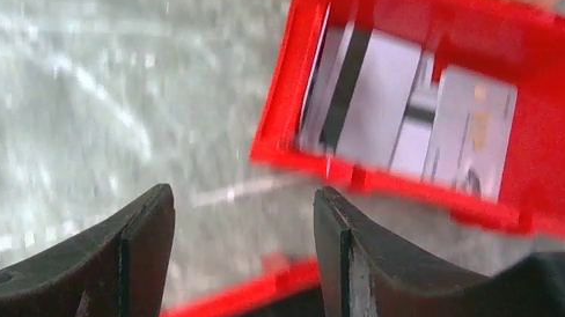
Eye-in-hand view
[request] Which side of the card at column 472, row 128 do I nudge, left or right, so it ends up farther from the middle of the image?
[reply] left
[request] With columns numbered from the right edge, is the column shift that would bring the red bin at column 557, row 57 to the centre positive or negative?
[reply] positive
